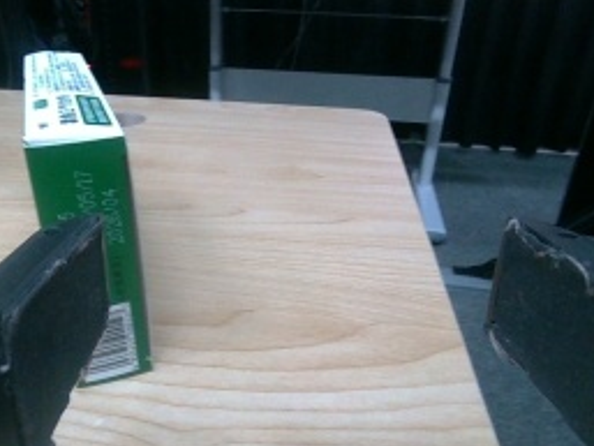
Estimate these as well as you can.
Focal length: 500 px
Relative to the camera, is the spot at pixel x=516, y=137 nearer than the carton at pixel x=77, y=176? No
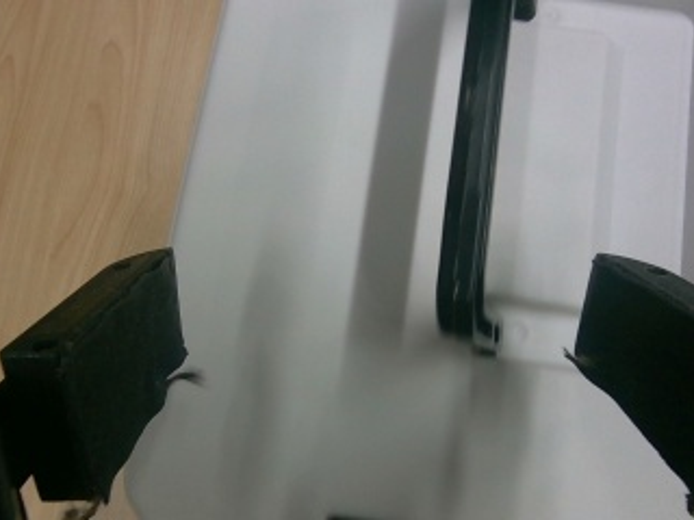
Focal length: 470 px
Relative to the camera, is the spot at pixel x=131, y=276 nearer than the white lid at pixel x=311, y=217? Yes
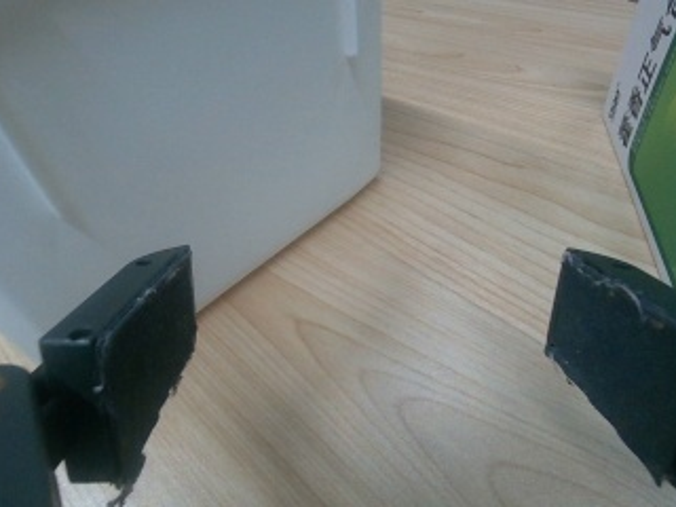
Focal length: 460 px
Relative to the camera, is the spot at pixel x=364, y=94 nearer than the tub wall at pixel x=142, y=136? No
